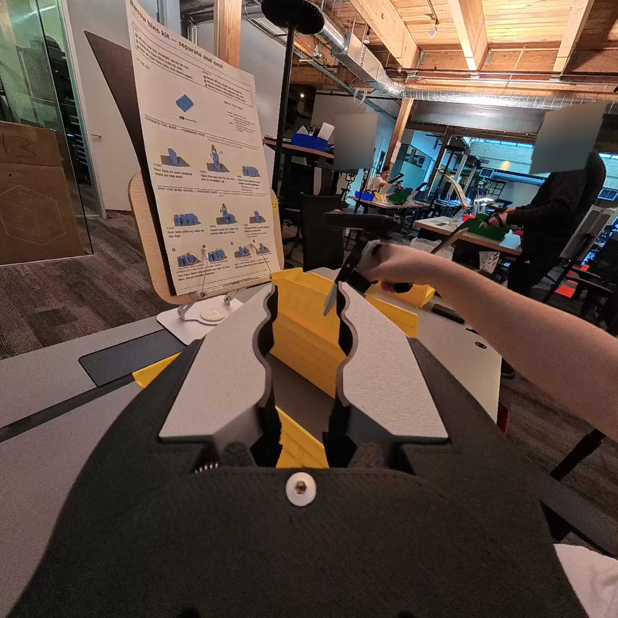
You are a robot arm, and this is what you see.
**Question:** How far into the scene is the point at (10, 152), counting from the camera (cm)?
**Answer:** Its depth is about 175.3 centimetres.

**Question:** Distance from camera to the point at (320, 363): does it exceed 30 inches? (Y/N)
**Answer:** N

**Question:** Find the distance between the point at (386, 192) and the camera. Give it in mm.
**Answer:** About 4867 millimetres.

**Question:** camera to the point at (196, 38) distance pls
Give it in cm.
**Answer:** Roughly 356.0 centimetres.

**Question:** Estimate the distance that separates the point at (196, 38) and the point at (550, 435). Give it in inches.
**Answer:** Approximately 226.3 inches.

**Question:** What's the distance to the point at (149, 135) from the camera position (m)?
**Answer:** Roughly 0.418 metres from the viewpoint.

